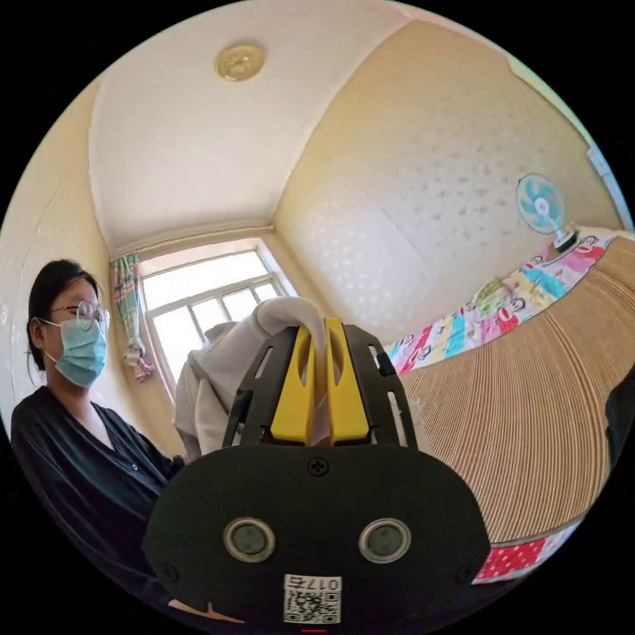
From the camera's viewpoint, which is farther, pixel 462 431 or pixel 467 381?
pixel 467 381

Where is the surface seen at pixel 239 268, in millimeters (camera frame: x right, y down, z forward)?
(-1274, -886, 2832)

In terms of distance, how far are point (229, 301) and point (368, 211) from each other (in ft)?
7.143

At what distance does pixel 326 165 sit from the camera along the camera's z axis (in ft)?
6.287

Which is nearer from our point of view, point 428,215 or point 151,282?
point 428,215

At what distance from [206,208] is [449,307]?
337.4 centimetres

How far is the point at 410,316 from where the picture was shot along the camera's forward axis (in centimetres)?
194.5

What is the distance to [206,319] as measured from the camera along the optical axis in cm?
224.1

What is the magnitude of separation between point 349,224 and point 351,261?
1.516 ft

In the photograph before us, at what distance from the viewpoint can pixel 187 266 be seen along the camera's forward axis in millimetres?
2429

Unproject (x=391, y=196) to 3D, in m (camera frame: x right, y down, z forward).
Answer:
(0.757, -1.303, 1.577)

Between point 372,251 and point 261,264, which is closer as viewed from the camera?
point 372,251

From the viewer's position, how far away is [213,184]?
1.893 metres

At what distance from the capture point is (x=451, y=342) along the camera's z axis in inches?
43.12

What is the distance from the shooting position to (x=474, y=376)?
63.2 cm

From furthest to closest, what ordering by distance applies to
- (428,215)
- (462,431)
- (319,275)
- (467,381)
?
(319,275) > (428,215) > (467,381) > (462,431)

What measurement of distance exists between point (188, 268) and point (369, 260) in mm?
2638

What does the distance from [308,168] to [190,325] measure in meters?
2.690

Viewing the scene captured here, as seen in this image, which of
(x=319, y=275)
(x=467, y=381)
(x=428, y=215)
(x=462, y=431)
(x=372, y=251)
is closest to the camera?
(x=462, y=431)

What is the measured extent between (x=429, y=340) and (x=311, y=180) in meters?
2.495

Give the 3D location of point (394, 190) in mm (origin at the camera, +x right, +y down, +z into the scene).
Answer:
(781, -1341, 1527)

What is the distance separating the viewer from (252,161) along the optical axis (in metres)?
1.865

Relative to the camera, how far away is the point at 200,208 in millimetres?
2103
